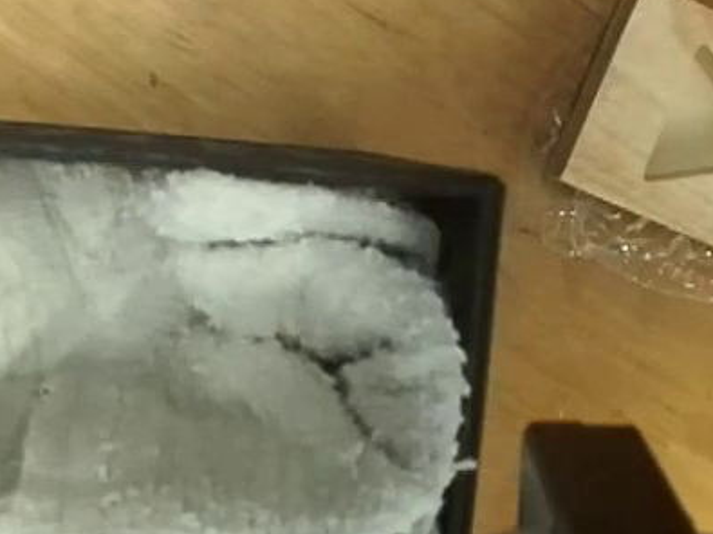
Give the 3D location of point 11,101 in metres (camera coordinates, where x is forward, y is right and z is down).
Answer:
(0.325, -0.084, -0.040)

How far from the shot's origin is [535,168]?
34.5 centimetres

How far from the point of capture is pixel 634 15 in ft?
1.067

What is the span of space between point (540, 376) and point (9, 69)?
15.7cm

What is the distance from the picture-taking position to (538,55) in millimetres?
342

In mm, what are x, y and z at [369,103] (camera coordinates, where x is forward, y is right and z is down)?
(337, 3, -41)

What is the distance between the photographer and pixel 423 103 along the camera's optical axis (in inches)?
13.36

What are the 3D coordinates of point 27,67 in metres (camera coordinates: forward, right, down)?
(0.325, -0.080, -0.049)

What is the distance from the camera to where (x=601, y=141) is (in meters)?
0.329

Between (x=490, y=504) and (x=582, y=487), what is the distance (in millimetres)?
210

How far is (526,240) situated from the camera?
347 mm

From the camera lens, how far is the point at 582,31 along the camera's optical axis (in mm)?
342

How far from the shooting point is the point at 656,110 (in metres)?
0.329

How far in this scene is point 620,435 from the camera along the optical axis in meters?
0.162
